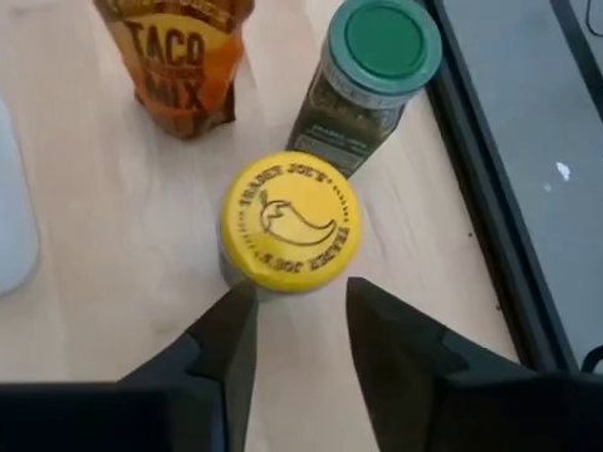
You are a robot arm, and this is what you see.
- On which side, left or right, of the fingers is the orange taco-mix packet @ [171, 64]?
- left
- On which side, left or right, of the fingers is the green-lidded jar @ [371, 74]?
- right
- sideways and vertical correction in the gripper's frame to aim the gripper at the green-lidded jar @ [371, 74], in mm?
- 31mm to the right, 57mm up
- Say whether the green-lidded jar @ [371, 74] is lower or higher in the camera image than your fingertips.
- higher
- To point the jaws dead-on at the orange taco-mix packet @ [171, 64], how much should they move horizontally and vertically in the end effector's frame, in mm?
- 51mm to the left, 61mm up
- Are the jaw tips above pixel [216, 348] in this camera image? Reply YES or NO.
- YES
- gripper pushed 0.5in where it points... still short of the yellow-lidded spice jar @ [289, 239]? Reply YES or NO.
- YES
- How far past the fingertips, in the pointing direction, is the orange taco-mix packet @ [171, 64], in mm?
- about 102mm
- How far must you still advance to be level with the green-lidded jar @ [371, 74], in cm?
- about 6.7cm
